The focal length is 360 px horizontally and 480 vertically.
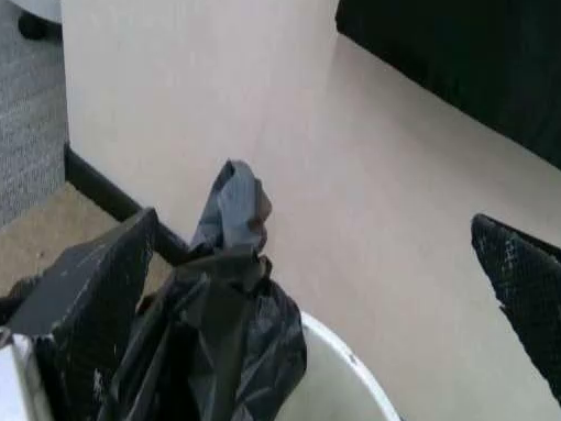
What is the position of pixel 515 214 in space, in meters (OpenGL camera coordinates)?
(0.230, -0.003, -0.352)

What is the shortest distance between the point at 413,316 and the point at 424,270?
5.5 cm

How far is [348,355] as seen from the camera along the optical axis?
0.31 meters

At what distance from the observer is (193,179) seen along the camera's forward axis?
1.757 feet

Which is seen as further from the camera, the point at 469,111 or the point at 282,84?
the point at 282,84

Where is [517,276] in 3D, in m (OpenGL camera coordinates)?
(0.065, -0.013, -0.098)

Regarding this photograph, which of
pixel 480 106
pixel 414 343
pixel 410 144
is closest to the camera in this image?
pixel 480 106

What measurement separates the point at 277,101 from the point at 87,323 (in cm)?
37.0

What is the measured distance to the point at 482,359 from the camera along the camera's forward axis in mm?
427

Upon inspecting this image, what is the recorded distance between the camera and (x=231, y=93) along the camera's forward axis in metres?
0.45

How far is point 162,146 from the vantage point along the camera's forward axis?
537 millimetres

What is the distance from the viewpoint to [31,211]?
603 mm

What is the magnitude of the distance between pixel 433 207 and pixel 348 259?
12.1cm

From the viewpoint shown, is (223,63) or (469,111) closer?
(469,111)

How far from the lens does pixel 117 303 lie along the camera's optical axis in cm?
8.9

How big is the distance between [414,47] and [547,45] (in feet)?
0.30

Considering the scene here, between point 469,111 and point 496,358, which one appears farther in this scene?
point 496,358

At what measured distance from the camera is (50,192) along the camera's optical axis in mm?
642

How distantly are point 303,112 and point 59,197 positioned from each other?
1.590ft

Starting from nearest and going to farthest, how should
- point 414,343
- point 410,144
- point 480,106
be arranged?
point 480,106
point 410,144
point 414,343

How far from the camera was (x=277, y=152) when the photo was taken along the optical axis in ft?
1.49

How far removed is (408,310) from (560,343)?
1.259 ft

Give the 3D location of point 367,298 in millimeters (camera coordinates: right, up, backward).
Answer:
(115, -87, -473)
